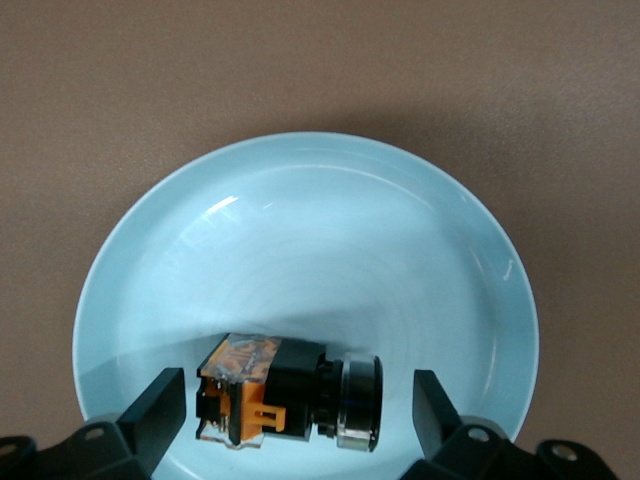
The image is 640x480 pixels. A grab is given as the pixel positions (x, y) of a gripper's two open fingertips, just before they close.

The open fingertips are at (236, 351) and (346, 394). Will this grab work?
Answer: No

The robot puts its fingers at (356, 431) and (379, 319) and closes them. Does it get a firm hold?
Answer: Yes

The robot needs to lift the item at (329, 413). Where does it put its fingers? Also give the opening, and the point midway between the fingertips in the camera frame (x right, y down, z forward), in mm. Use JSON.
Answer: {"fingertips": [[185, 380], [399, 357]], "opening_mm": 89, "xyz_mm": [-13, 52, 160]}

